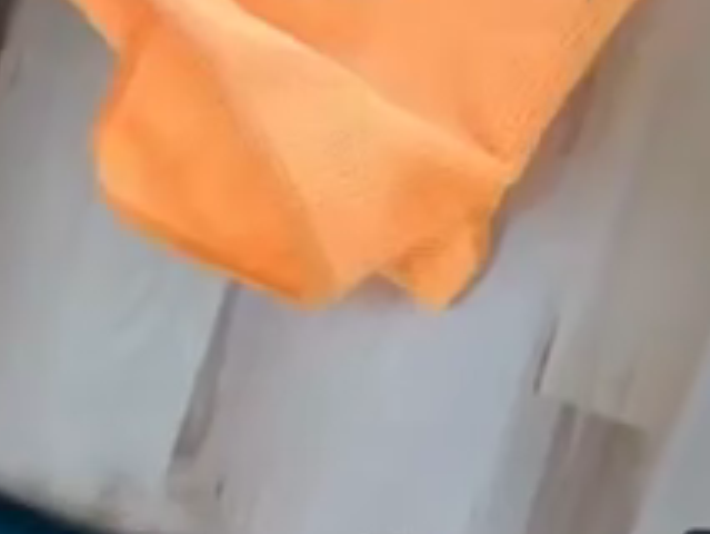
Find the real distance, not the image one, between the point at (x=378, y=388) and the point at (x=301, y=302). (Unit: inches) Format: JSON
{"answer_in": 1.5}

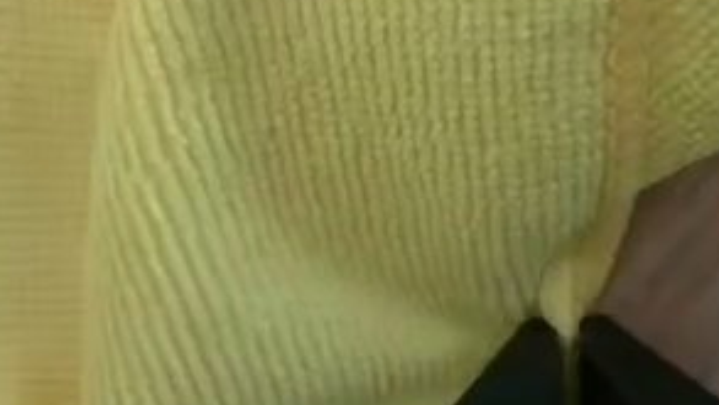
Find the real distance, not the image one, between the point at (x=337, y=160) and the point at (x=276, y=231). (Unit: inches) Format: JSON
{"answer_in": 0.4}

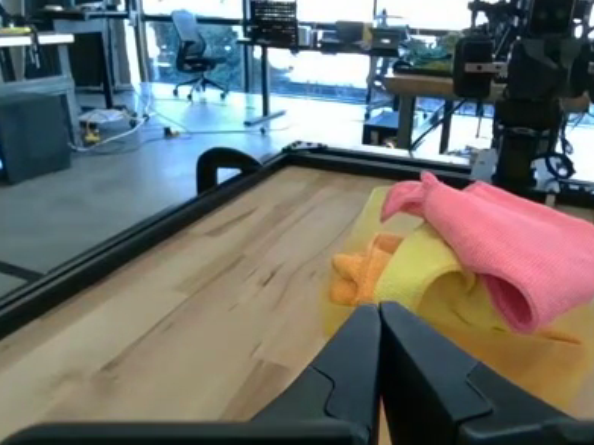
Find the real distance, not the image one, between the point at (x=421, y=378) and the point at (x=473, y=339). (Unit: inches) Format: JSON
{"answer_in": 10.3}

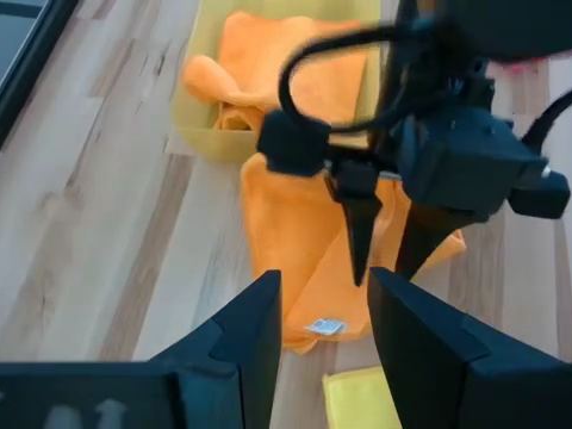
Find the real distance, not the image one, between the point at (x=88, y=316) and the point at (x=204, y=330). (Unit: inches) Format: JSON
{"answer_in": 13.3}

